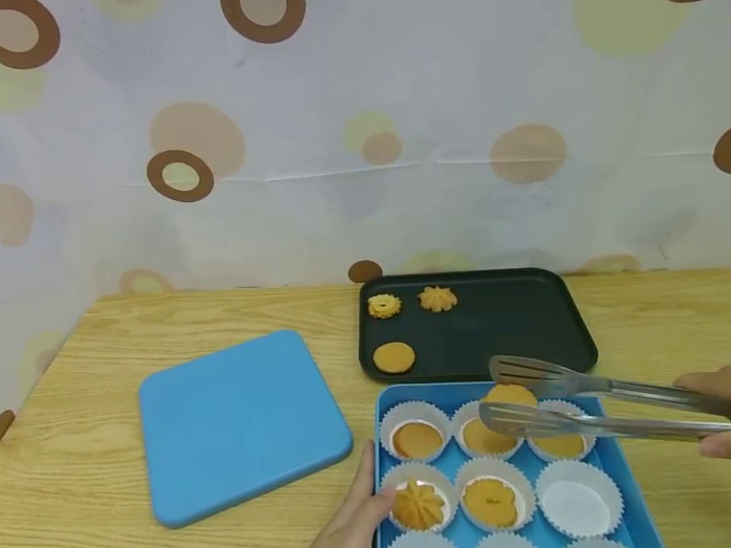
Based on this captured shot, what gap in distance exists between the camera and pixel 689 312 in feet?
1.919

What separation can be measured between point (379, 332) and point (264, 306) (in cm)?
15.6

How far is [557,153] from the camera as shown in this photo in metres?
0.539

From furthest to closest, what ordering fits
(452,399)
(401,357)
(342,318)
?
(342,318)
(401,357)
(452,399)

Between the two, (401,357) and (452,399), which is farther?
(401,357)

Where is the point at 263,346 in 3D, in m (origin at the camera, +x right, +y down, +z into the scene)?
(-0.116, 0.090, 0.586)

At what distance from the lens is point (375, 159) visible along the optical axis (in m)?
0.545

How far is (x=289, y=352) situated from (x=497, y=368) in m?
0.241

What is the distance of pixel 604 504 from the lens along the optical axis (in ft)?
1.409

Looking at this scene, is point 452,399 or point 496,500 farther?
point 452,399

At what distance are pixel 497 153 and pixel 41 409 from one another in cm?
57.4

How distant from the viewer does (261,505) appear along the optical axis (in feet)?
1.488

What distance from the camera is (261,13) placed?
1.421 feet

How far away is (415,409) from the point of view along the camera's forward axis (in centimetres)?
49.0

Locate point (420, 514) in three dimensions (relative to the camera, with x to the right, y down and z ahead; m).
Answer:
(0.042, 0.207, 0.425)

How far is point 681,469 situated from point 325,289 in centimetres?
40.0

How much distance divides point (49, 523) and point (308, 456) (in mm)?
234

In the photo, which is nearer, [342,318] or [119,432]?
[119,432]

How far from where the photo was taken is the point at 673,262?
630 millimetres

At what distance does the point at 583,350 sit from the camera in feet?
1.769

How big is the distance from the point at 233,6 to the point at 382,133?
18.9 cm

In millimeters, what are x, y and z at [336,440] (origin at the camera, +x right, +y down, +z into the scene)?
(-27, 169, 491)

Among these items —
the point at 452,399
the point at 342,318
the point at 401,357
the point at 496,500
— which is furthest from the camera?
the point at 342,318
